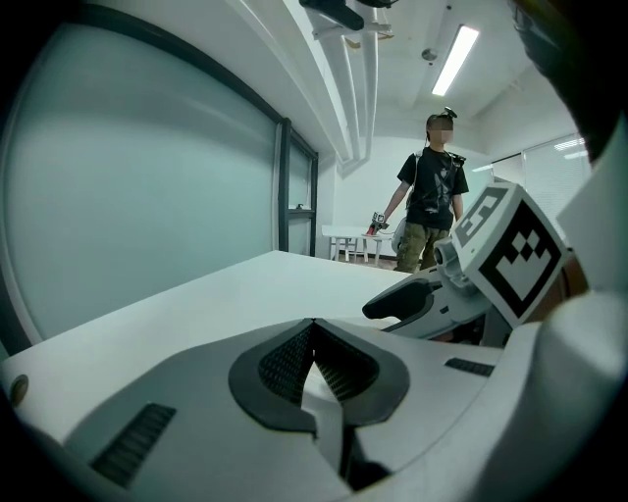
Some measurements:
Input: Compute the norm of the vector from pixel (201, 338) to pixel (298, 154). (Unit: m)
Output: Around 1.828m
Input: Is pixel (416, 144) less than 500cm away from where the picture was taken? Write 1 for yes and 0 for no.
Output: 1
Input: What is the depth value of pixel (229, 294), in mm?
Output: Around 287mm
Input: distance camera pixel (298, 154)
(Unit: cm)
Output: Around 151.5cm
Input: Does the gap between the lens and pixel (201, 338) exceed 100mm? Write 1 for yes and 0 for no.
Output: 1
